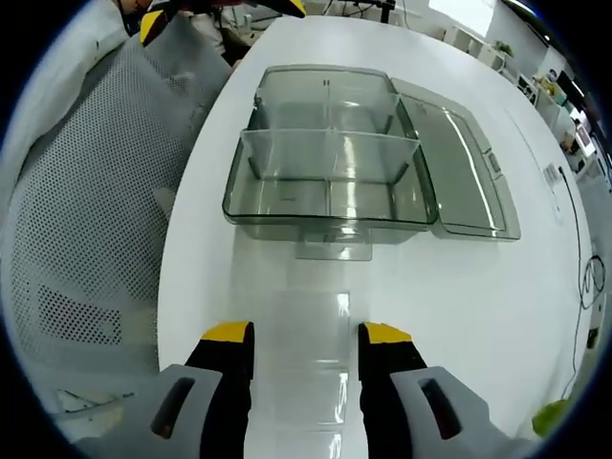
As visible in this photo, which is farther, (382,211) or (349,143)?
(382,211)

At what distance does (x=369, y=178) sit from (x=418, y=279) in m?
0.09

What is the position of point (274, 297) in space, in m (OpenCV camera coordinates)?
(-0.021, 0.043, 0.130)

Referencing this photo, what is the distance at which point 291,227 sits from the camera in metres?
0.10

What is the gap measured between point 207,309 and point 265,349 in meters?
0.05

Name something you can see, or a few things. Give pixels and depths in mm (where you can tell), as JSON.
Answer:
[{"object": "mesh chair", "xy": [85, 250]}, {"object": "open clear plastic box", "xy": [325, 182]}, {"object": "white table", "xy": [458, 295], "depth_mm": 123}, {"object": "flat clear divider", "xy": [303, 382]}]

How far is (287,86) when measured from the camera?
0.537 feet

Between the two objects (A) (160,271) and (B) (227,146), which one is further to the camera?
(B) (227,146)

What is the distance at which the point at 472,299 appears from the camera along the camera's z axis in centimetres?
12.0

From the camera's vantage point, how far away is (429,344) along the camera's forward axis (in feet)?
0.37

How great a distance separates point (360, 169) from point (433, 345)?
14.6 cm

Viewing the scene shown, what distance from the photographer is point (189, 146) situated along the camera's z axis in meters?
0.19

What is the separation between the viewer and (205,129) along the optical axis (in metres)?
0.18

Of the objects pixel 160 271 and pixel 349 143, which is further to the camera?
pixel 160 271

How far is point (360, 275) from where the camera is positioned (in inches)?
5.21

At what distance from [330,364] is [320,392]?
0.02 meters

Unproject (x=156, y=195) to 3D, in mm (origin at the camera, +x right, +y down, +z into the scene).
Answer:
(-147, -37, 155)

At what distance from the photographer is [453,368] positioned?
0.10 meters
